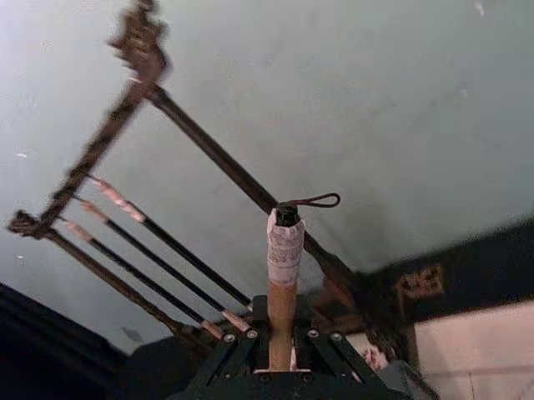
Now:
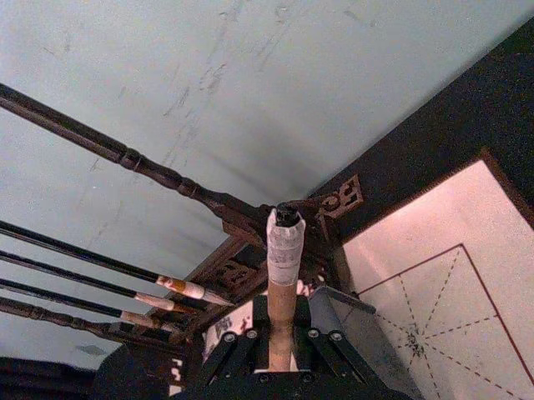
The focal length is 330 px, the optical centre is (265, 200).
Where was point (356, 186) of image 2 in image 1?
[438, 275]
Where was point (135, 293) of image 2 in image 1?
[223, 309]
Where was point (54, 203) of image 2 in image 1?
[167, 208]
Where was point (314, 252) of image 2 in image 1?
[391, 325]
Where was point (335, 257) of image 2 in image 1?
[408, 335]
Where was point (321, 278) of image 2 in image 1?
[393, 351]
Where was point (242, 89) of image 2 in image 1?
[362, 166]
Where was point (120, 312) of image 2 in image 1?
[202, 319]
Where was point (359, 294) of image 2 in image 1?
[423, 376]
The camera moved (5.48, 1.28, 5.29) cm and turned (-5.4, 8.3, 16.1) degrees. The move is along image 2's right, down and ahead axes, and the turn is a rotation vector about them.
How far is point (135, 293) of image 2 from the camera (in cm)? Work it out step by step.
In image 1: (223, 309)
Lens distortion: small
With the camera's turn undone = (223, 309) rotated by (5.4, -8.3, -16.1) degrees = (204, 292)
Shift in x = 204 - 135 = 69 px
Pixels from centre = 204 - 265 = -61 px
Depth = (focal length * move right - pixels from centre * move ahead) / shift = (330 * 5.48 - (-61) * 5.29) / 69 = (1808.4 - (-322.69)) / 69 = 2131.09 / 69 = 30.9 cm
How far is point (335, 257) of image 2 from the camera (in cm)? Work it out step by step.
In image 1: (408, 335)
Lens distortion: small
With the camera's turn undone = (408, 335) rotated by (5.4, -8.3, -16.1) degrees = (376, 260)
Shift in x = 376 - 335 = 41 px
Pixels from centre = 376 - 265 = 111 px
Depth = (focal length * move right - pixels from centre * move ahead) / shift = (330 * 5.48 - 111 * 5.29) / 41 = (1808.4 - 587.19) / 41 = 1221.21 / 41 = 29.8 cm
